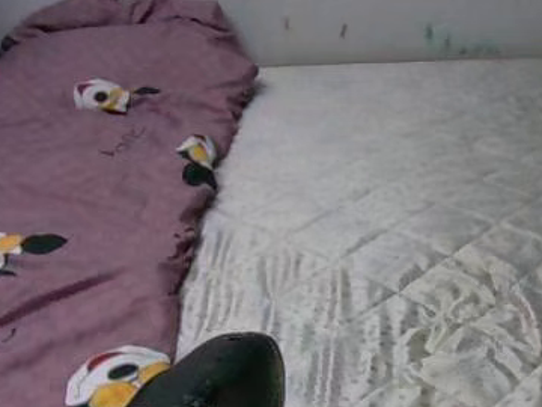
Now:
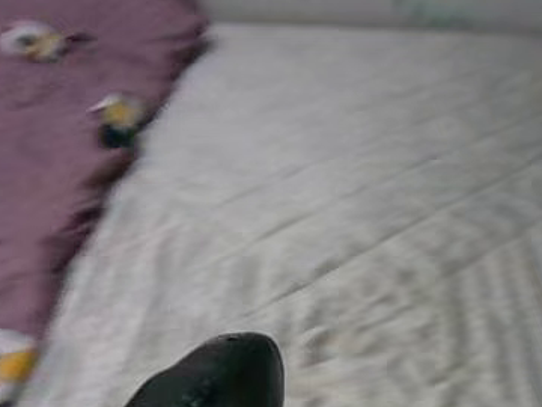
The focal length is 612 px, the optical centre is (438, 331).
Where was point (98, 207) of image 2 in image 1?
[195, 236]
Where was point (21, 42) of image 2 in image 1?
[96, 99]
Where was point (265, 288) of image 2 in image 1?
[360, 297]
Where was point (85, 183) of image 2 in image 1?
[180, 216]
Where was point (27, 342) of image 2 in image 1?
[161, 356]
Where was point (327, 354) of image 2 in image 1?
[428, 350]
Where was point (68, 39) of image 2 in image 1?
[136, 93]
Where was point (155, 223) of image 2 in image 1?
[248, 248]
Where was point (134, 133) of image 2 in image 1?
[211, 170]
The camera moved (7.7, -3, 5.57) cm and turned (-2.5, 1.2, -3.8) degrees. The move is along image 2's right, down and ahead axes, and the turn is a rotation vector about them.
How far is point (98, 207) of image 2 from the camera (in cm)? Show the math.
In image 1: (195, 236)
Lens distortion: small
Without the rotation = (195, 236) rotated by (2.5, -1.2, 3.8) degrees = (186, 191)
Parallax in x = 186 − 98 = 88 px
Pixels from centre = 186 − 438 = -252 px
Depth = (focal length × move right − pixels from centre × move ahead) ÷ parallax = (612 × 7.7 − (-252) × 5.57) ÷ 88 = (4712.4 − (-1403.64)) ÷ 88 = 6116.04 ÷ 88 = 69.5 cm
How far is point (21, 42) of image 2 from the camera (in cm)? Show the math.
In image 1: (96, 99)
Lens distortion: small
Without the rotation = (96, 99) rotated by (2.5, -1.2, 3.8) degrees = (90, 41)
Parallax in x = 90 − 21 = 69 px
Pixels from centre = 90 − 438 = -348 px
Depth = (focal length × move right − pixels from centre × move ahead) ÷ parallax = (612 × 7.7 − (-348) × 5.57) ÷ 69 = (4712.4 − (-1938.36)) ÷ 69 = 6650.76 ÷ 69 = 96.4 cm
